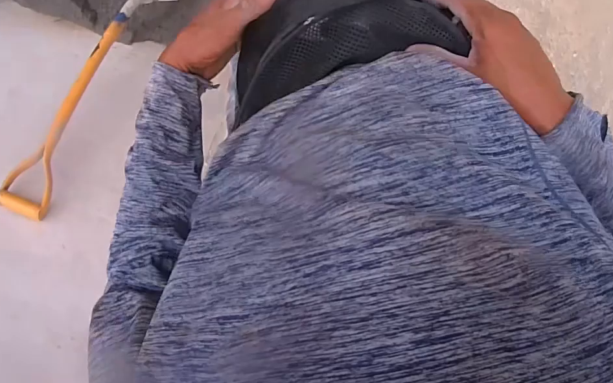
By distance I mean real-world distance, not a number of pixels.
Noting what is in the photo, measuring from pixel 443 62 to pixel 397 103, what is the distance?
0.05 meters

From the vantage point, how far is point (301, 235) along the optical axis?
0.890ft

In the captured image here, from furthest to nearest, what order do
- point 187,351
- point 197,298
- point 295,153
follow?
point 295,153 → point 197,298 → point 187,351

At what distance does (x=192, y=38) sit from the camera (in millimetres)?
337

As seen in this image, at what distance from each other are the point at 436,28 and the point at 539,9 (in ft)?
3.99

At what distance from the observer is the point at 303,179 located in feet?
1.03

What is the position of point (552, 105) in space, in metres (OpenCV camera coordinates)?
(0.200, -0.065, 0.274)

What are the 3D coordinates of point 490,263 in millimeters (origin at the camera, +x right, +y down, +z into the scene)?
(104, 43, 208)

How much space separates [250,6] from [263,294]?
0.24 metres

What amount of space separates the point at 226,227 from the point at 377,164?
0.12 meters

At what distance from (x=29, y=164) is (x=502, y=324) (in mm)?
883

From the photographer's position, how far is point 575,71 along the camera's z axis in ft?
4.32

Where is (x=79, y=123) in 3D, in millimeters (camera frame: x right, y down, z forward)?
(-596, -164, 915)

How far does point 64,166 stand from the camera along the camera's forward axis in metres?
0.81

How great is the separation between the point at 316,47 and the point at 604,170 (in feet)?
0.91

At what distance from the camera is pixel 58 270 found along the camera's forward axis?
0.58 meters

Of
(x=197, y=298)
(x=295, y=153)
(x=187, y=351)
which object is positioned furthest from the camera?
(x=295, y=153)

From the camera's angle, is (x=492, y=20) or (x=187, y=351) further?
(x=492, y=20)

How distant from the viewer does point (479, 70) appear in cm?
29.2

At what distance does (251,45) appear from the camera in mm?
401

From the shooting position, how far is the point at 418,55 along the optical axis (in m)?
0.30

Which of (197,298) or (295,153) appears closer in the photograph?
(197,298)
